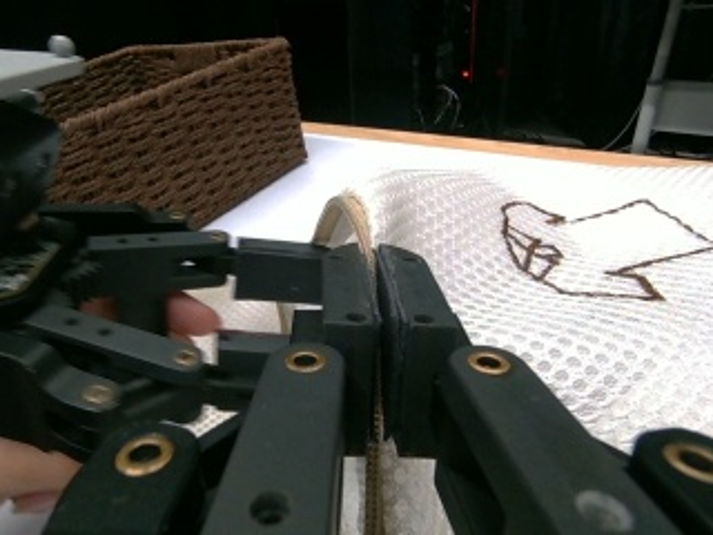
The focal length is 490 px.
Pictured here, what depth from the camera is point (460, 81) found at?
1923mm

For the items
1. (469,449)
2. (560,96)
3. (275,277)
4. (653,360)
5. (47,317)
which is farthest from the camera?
(560,96)

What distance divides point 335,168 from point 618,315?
0.313m

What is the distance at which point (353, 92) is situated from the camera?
1546 millimetres

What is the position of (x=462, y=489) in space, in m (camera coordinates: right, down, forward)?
(0.014, 0.030, 0.066)

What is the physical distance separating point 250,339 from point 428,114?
1897 mm

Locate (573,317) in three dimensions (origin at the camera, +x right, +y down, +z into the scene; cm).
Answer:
(11.2, 2.6, 25.7)

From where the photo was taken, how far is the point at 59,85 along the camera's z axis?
52.8cm

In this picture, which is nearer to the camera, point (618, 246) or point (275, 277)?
point (275, 277)

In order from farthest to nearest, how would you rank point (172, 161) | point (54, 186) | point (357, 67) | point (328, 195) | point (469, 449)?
1. point (357, 67)
2. point (328, 195)
3. point (172, 161)
4. point (54, 186)
5. point (469, 449)

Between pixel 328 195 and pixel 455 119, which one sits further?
pixel 455 119

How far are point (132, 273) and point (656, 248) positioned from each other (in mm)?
302

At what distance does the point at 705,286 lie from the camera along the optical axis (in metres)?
0.280

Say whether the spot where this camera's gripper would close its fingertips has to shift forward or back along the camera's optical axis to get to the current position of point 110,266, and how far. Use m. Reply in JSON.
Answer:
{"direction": "forward", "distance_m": 0.045}

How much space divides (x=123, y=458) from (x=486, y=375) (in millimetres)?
47

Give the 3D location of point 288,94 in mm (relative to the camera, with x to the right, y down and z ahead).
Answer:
(-67, -170, 471)

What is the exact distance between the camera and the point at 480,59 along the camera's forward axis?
1856mm

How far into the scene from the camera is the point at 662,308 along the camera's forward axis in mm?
265

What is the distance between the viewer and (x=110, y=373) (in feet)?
0.418

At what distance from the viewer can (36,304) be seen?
0.128 metres

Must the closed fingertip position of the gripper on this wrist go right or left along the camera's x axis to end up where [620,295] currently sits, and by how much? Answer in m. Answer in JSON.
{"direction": "right", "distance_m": 0.143}

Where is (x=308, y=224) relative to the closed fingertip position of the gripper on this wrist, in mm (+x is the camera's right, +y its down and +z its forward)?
(-43, -43, 295)

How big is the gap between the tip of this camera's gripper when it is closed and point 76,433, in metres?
0.083

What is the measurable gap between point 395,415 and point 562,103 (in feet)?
6.478

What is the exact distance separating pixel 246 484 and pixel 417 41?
191.4 cm

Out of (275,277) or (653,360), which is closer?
(275,277)

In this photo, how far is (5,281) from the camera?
126 mm
